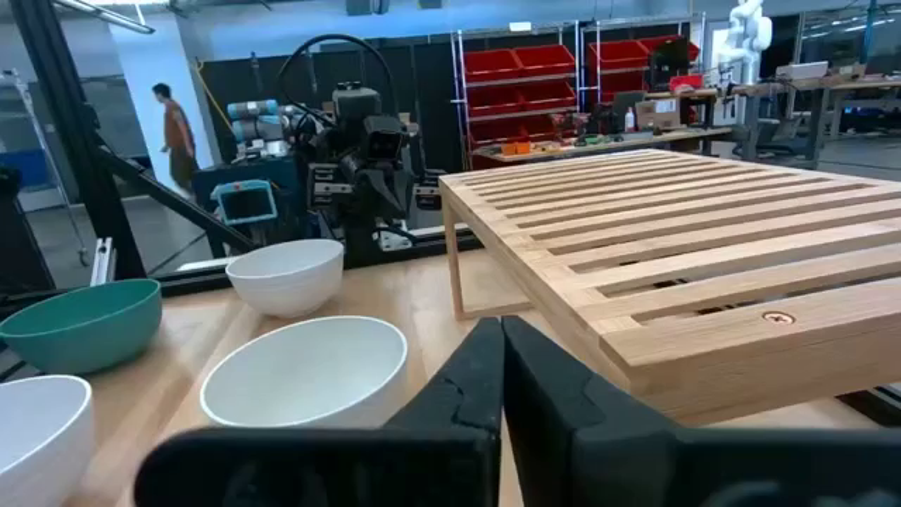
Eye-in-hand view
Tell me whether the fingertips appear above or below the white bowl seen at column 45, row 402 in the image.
above
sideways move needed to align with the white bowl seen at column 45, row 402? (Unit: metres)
left 0.327 metres
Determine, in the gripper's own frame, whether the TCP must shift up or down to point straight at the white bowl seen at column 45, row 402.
down
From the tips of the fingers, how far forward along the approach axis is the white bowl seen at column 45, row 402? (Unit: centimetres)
about 19.1 centimetres
